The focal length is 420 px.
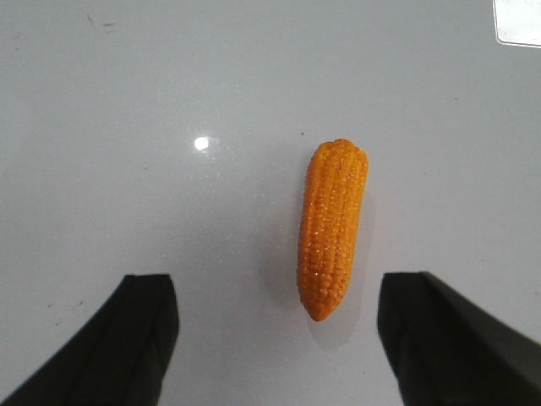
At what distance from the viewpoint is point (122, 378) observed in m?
0.075

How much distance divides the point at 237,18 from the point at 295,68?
88mm

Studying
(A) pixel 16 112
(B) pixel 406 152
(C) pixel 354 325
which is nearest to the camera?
(C) pixel 354 325

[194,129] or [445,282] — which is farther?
[194,129]

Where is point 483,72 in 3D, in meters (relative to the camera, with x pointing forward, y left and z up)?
(0.396, -0.204, 0.114)

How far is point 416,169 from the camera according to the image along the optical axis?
355 mm

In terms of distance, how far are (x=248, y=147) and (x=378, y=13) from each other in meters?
0.204

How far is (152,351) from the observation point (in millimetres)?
89

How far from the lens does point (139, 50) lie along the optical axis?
415 millimetres

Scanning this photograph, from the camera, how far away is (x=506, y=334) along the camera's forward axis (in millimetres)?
79

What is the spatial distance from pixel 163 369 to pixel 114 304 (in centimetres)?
2.0

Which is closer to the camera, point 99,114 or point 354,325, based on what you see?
point 354,325

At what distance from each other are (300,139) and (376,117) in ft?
0.238

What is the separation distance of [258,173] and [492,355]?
290mm

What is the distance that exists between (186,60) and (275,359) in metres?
0.285

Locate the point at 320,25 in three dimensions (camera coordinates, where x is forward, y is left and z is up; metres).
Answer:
(0.424, -0.054, 0.170)

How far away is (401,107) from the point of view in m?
0.381

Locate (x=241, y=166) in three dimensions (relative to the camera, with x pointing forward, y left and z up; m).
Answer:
(0.360, 0.023, 0.023)

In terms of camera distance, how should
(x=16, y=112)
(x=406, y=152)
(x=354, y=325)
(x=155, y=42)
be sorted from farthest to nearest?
(x=155, y=42)
(x=16, y=112)
(x=406, y=152)
(x=354, y=325)

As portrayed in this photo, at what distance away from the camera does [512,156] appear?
358 mm

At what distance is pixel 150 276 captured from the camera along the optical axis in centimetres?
10.5

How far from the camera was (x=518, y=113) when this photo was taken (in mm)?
376
